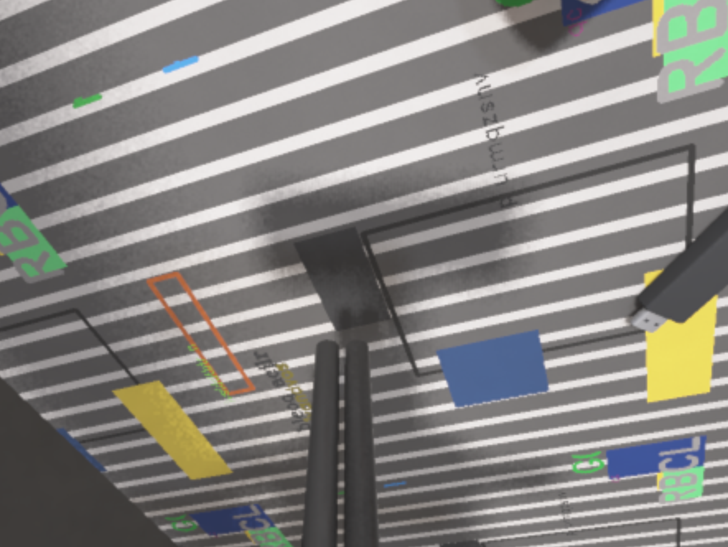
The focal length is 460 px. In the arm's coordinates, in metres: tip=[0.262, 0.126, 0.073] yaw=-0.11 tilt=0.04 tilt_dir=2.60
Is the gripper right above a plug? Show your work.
Plug: pixel (717, 257)
Spot straight below the gripper: (347, 261)
Offset right in the image ≈ 0.095 m
Offset up in the image ≈ 0.009 m
Image right, in the arm's axes = (cos(yaw), sin(yaw)) = (cos(-0.11), sin(-0.11)) = (0.994, -0.110)
Image up, in the arm's axes = (-sin(yaw), cos(yaw)) = (0.110, 0.994)
Move = offset right * image right + offset up * image up = 0.095 * (0.994, -0.110) + 0.009 * (0.110, 0.994) = (0.095, -0.002) m
Goal = tip + move = (0.262, 0.126) + (0.095, -0.002) = (0.357, 0.124) m
Distance to move = sqrt(0.095^2 + (-0.002)^2) = 0.095 m
Lined up (within 0.02 m)? 0.095 >= 0.02, so no
